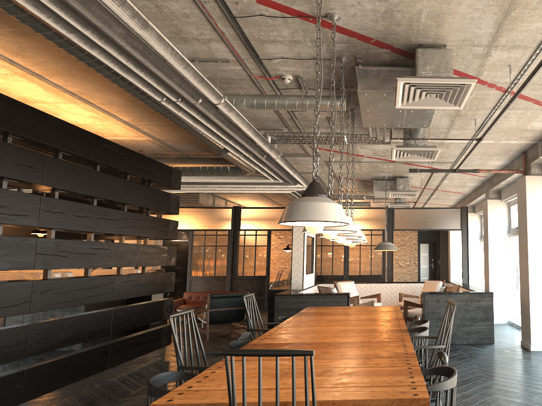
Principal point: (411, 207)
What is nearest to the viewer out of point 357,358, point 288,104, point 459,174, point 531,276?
point 357,358

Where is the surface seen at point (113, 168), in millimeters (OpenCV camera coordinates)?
(-3499, -460, 5183)

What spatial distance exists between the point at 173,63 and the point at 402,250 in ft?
44.3

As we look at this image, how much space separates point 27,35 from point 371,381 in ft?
12.2

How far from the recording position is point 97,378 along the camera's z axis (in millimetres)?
4925

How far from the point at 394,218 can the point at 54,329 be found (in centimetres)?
793

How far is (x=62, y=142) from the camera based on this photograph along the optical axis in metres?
4.30

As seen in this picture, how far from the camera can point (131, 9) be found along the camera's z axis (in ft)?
7.89

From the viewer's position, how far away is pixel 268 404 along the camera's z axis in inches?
71.8

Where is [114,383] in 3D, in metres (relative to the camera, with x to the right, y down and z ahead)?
(-3.34, 1.99, 4.97)

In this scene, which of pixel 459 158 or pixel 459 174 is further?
pixel 459 174

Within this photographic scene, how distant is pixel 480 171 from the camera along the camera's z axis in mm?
7018

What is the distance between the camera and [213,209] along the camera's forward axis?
11281 millimetres

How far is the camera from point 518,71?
409cm

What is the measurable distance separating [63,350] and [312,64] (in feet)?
12.4

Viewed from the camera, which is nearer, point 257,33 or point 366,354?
point 366,354

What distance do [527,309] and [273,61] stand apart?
508 centimetres

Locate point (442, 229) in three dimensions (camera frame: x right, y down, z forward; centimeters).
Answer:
(84, 58, 1154)

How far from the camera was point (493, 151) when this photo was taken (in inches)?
282

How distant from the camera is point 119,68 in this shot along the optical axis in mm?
3127

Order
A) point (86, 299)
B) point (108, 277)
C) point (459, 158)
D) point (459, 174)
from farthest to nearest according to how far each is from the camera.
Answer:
point (459, 174)
point (459, 158)
point (108, 277)
point (86, 299)

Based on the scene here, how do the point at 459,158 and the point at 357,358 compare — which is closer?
the point at 357,358

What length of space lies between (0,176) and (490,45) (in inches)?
164
